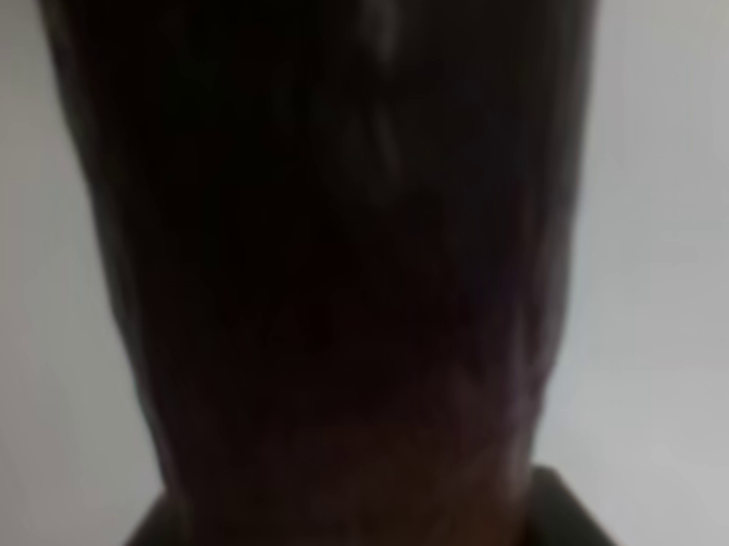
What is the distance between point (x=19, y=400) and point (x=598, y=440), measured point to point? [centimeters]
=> 11.7 cm
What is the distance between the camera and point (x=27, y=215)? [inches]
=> 8.8 in
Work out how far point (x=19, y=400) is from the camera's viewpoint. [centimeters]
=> 23.4 cm
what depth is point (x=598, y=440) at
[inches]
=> 9.4 in
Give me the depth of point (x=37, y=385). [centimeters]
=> 23.3 cm
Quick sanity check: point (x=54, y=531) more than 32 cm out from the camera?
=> No
